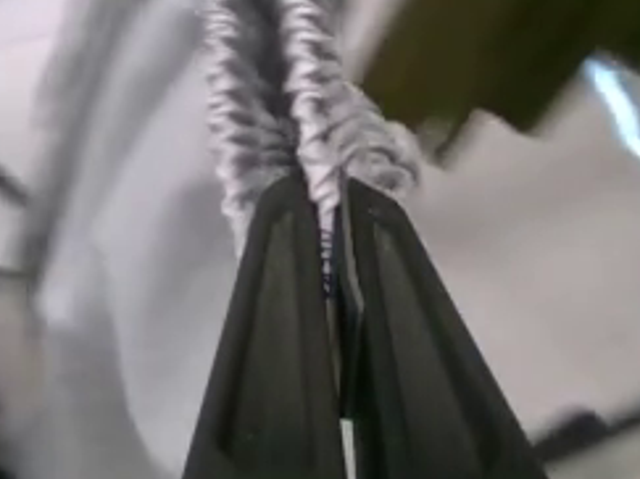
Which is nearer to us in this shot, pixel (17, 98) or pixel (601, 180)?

pixel (17, 98)

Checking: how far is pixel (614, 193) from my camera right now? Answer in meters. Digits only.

1.47

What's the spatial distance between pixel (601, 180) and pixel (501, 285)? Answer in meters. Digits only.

0.31

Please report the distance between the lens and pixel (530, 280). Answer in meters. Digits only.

1.33

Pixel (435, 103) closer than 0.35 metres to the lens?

No.

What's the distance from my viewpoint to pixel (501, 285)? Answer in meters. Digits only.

1.31

